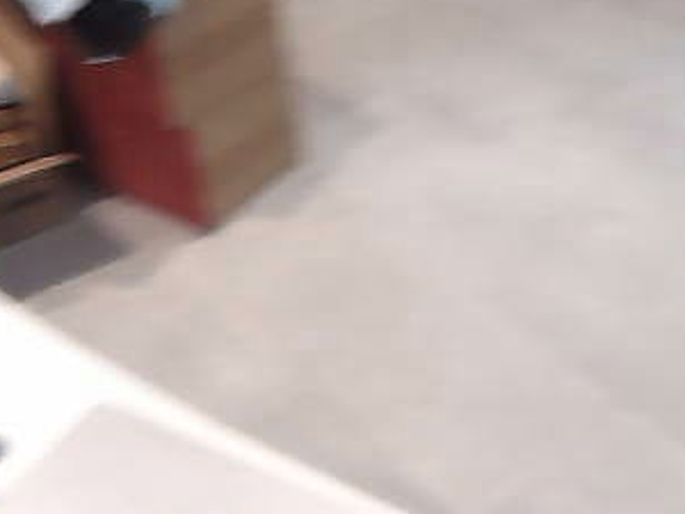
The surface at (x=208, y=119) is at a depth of 68.9 inches.
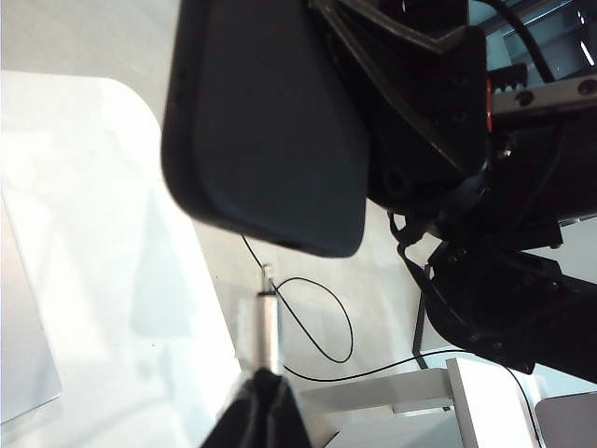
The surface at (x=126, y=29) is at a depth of 58.8 inches.
